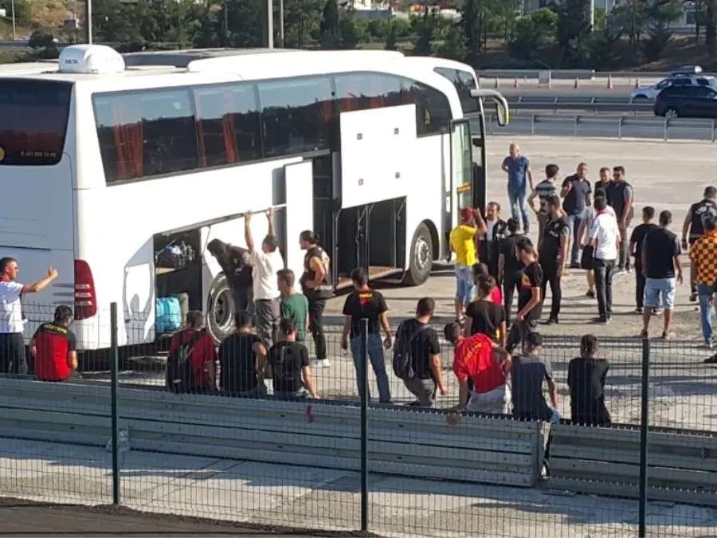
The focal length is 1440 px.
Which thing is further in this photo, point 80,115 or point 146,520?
point 80,115

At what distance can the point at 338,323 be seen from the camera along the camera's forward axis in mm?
18470

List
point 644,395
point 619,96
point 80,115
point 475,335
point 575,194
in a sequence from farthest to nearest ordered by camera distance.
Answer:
point 619,96 > point 575,194 > point 80,115 > point 475,335 > point 644,395

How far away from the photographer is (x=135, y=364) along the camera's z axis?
1635 centimetres

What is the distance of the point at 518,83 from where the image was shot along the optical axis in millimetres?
71595

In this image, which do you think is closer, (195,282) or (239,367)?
(239,367)

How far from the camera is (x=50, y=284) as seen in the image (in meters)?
15.1

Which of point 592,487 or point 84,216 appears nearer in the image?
point 592,487

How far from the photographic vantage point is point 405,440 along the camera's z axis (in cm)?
1162

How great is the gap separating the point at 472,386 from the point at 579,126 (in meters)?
38.5

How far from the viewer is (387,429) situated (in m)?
11.7

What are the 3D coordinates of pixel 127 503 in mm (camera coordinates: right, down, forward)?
(-1798, 1827, 11168)

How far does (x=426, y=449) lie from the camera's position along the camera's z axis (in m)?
11.5

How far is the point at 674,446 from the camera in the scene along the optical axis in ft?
35.8

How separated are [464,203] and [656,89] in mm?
36300

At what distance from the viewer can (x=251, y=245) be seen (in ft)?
53.9

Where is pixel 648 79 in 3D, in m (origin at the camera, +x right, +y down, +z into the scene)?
(14.66, -9.57, 73.12)

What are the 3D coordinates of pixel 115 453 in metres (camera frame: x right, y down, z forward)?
(-1.84, 1.40, 10.87)

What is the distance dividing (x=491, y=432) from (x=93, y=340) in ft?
17.7

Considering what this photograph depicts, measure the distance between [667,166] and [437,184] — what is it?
54.0 ft

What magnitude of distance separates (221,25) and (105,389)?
6770 centimetres

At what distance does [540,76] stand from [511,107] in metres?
13.9

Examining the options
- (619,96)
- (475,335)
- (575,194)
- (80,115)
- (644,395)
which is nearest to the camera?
(644,395)
